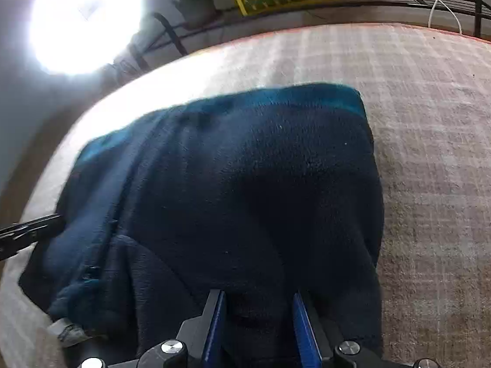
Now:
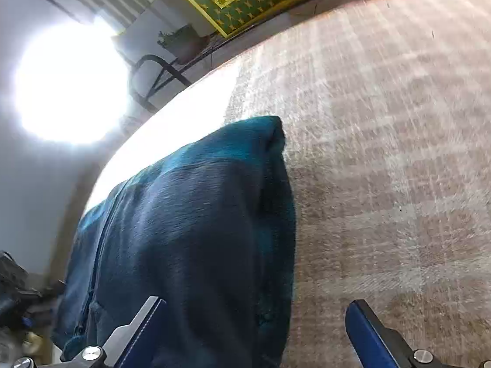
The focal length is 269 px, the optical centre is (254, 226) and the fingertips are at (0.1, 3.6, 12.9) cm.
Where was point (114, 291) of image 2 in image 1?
[169, 224]
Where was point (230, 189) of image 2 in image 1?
[364, 138]
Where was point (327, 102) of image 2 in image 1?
[389, 97]
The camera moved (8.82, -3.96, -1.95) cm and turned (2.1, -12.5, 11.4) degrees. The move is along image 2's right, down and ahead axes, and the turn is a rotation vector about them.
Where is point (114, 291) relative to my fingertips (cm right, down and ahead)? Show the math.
Same point in image 1: (169, 224)
Lens distortion: too large to triangulate
Estimated depth: about 16.7 cm
Right of the camera: about -9.9 cm
Down from the camera: about 4.6 cm
From the fingertips = (right, down, depth) - fingertips = (-9.9, 4.6, 16.7) - (0.1, 3.6, 12.9) = (-10.0, 1.0, 3.8) cm
Would the fingertips close on that exact spot? no
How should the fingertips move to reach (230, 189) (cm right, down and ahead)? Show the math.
Same point in image 1: (364, 138)
Lens distortion: significant, but it mostly cancels in the depth
Without the rotation = (364, 138) rotated by (-2.1, 12.5, -11.4) degrees = (416, 111)
Parallax in x = 416 - 230 = 186 px
Pixels from centre = 416 - 254 = 162 px
Depth = (focal length * move right - pixels from centre * move ahead) / parallax = (269 * 8.82 - 162 * (-1.95)) / 186 = (2372.58 - (-315.9)) / 186 = 2688.48 / 186 = 14.5 cm
Right of the camera = (x - centre x) * depth / focal length = (230 - 254) * 14.5 / 269 = -1.3 cm
Down from the camera = (y - centre y) * depth / focal length = (189 - 226) * 14.5 / 269 = -2.0 cm
From the fingertips = (right, down, depth) - fingertips = (-1.3, -2.0, 14.5) - (0.1, 3.6, 12.9) = (-1.4, -5.6, 1.6) cm
Would the fingertips close on that exact spot? no
